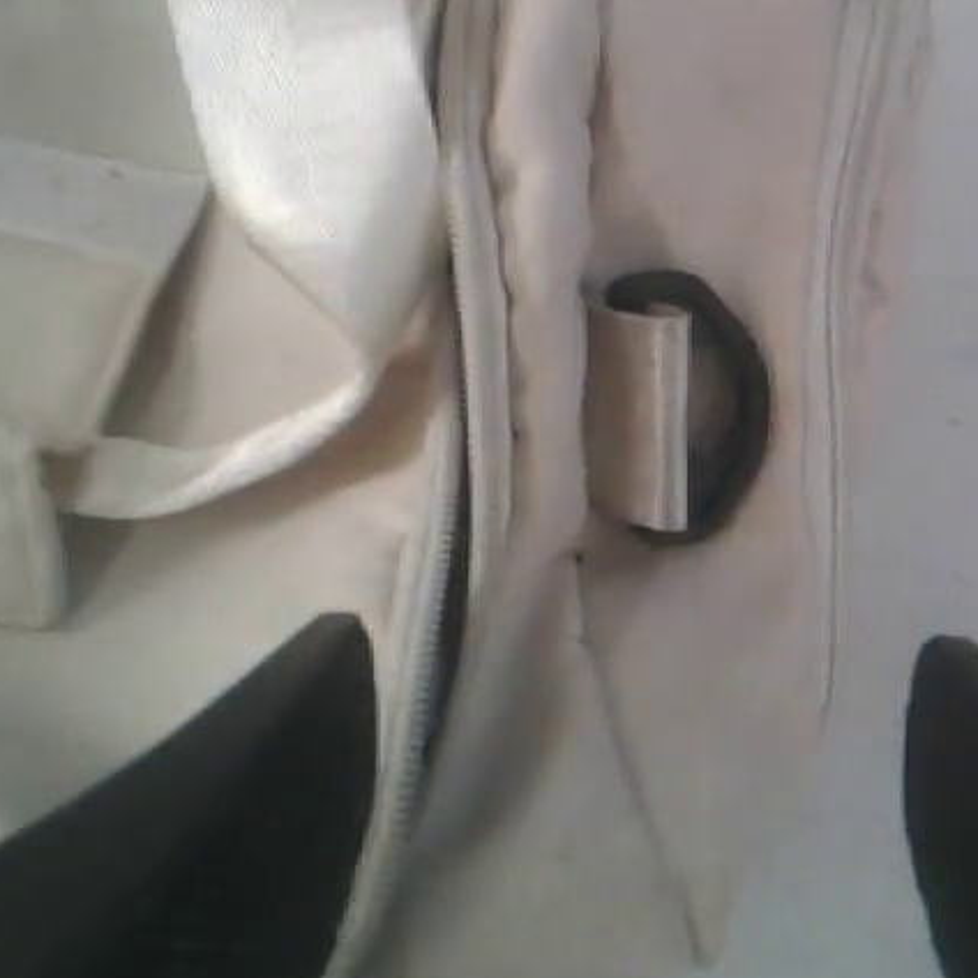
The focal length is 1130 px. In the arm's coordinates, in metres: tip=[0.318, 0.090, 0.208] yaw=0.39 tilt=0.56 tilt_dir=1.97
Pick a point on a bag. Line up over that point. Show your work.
Bag: pixel (390, 273)
Spot straight below the gripper: (636, 680)
Offset right in the picture ≈ -0.044 m
Offset up in the picture ≈ 0.070 m
Picture right, in the arm's axes = (cos(yaw), sin(yaw)) = (cos(0.39), sin(0.39)) = (0.925, 0.380)
Picture up, in the arm's axes = (-sin(yaw), cos(yaw)) = (-0.380, 0.925)
Move = offset right × picture right + offset up × picture up = -0.044 × (0.925, 0.380) + 0.070 × (-0.380, 0.925) = (-0.067, 0.048) m
New position = tip + move = (0.318, 0.090) + (-0.067, 0.048) = (0.251, 0.138) m
Length of the move = √((-0.067)² + 0.048²) = 0.082 m
Lined up already (within 0.02 m)? 0.082 ≥ 0.02, so no
